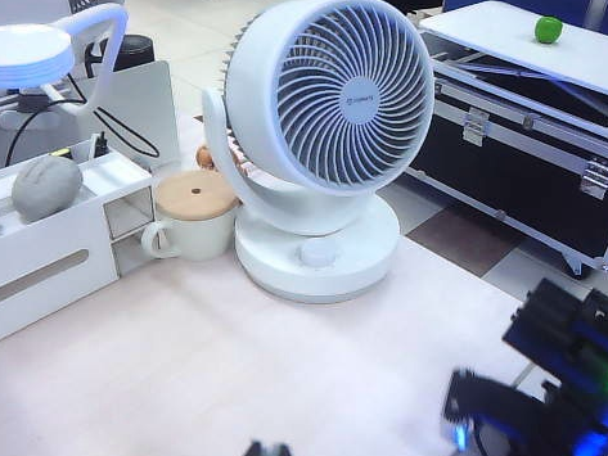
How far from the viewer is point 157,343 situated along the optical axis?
0.630 meters

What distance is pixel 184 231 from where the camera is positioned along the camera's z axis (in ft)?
2.288

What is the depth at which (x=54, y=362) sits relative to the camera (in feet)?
1.996

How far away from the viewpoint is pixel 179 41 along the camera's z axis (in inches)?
134.97

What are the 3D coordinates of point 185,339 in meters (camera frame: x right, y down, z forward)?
(-0.127, 0.120, 0.636)

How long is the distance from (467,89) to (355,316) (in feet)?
4.589

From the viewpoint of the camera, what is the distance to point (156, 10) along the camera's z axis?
3856 mm

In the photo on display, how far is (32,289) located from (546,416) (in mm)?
514

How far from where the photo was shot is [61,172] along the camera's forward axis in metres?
0.601

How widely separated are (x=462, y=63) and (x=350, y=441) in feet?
5.542

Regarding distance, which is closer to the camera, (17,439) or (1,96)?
(17,439)

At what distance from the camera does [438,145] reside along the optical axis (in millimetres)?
2003

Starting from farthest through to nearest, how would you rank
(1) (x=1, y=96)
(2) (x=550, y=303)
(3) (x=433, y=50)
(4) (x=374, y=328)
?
1. (3) (x=433, y=50)
2. (1) (x=1, y=96)
3. (4) (x=374, y=328)
4. (2) (x=550, y=303)

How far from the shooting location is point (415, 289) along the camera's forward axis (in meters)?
0.708

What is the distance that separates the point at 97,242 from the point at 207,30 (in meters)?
3.223

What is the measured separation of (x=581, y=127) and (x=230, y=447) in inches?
57.55

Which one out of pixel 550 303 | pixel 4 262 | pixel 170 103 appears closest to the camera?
pixel 550 303

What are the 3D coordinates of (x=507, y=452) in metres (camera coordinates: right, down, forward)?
(0.174, 0.192, 0.498)

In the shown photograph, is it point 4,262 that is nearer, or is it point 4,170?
point 4,262

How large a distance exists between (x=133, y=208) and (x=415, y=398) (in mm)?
375

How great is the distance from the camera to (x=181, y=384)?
0.589 metres

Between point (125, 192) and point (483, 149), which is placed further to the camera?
point (483, 149)

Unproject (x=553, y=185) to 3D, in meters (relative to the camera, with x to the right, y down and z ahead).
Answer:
(0.748, -0.127, 1.726)
